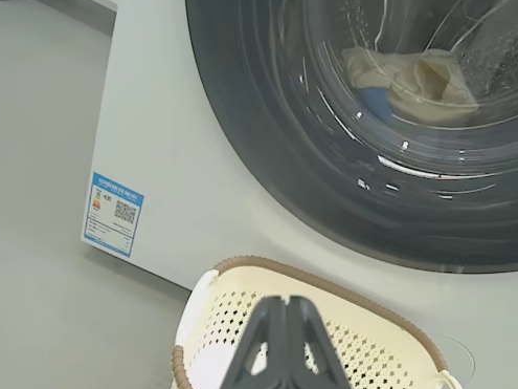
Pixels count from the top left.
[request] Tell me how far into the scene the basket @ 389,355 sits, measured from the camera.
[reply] 23.5 inches
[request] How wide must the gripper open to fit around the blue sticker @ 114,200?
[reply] 2.5 inches
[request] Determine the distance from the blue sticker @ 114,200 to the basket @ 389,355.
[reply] 14.5 inches
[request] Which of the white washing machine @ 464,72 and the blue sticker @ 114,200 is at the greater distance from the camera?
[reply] The blue sticker
